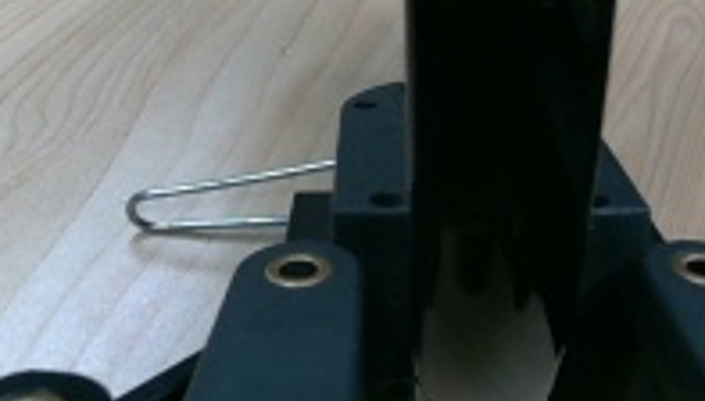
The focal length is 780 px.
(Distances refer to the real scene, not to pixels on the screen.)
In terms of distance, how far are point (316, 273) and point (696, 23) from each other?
10.87 inches

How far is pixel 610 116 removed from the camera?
0.255m

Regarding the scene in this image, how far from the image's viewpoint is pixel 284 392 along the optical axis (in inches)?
2.51

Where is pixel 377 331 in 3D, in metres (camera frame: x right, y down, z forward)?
(0.003, 0.014, 0.087)

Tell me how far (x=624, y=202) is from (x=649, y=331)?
16 mm

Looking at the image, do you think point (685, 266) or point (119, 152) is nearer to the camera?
point (685, 266)

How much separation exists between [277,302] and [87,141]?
162 millimetres

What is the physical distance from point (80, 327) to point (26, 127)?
2.75 inches

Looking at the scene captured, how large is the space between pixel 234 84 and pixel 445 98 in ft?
0.614

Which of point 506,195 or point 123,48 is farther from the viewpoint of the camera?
point 123,48

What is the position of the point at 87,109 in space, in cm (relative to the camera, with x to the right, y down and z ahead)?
(-7.6, -2.7, 22.9)

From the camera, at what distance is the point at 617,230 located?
3.35 inches

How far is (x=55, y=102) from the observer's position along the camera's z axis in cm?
23.0

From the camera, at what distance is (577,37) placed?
0.061 meters

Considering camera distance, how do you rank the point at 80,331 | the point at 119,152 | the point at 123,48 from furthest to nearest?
1. the point at 123,48
2. the point at 119,152
3. the point at 80,331

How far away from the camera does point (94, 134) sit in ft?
0.731

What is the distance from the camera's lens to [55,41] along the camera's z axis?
0.248 meters

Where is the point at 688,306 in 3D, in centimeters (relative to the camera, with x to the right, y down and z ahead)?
(3.2, 1.0, 7.3)

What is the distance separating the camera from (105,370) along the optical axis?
174 mm

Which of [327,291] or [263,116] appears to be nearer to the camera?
[327,291]

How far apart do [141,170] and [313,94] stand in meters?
0.059

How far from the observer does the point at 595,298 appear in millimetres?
86

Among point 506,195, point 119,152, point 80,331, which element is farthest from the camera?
point 119,152
